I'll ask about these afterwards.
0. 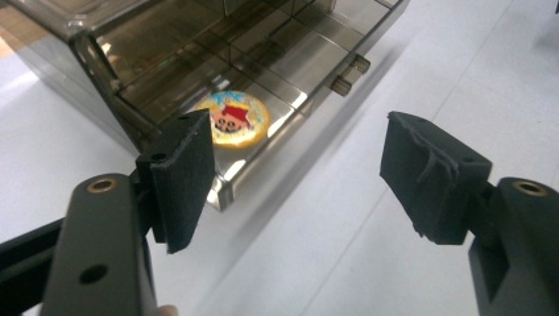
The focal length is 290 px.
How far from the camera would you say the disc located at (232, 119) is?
163 millimetres

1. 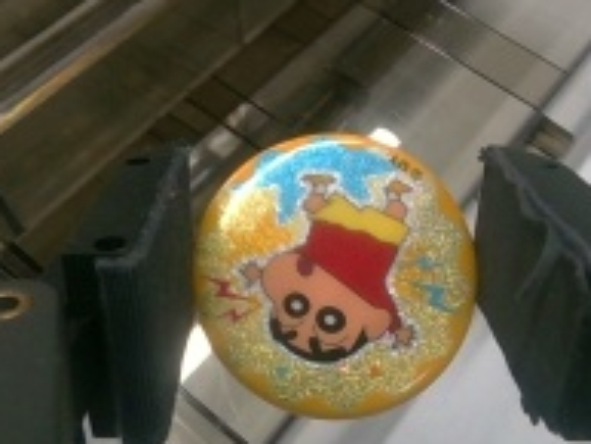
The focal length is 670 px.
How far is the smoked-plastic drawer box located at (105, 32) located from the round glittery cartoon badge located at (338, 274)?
68 millimetres

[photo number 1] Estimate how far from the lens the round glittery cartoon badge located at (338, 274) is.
93 millimetres

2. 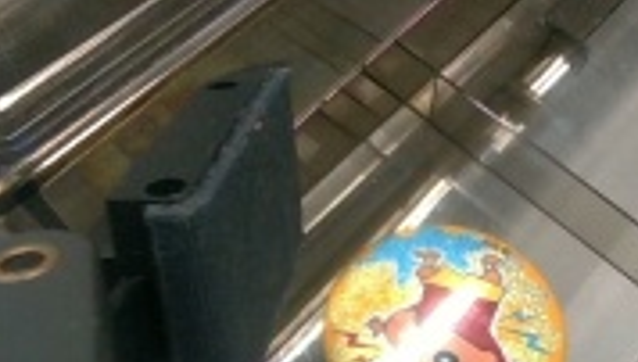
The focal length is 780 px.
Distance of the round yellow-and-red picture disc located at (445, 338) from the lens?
134 millimetres

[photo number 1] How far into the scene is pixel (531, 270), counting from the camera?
87 millimetres

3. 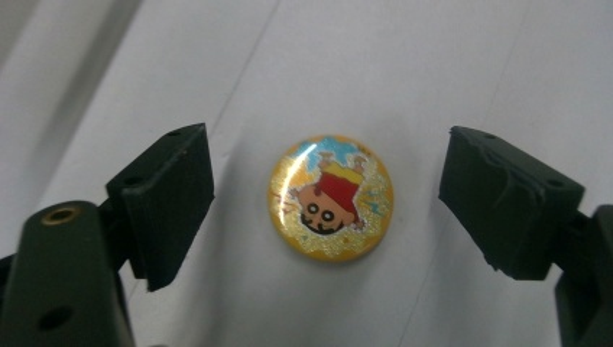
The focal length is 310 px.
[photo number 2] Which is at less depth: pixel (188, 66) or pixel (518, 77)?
pixel (188, 66)

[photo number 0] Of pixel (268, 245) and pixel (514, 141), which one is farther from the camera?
pixel (514, 141)

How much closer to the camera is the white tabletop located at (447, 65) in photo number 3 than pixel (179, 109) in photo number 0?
91 millimetres

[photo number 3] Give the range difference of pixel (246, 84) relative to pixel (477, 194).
36 millimetres

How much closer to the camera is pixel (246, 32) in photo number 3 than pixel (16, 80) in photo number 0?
98 millimetres

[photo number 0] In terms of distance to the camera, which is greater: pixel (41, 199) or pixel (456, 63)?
pixel (456, 63)

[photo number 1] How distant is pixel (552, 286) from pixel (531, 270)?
5 millimetres

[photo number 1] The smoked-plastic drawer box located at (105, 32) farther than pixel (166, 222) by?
38 millimetres

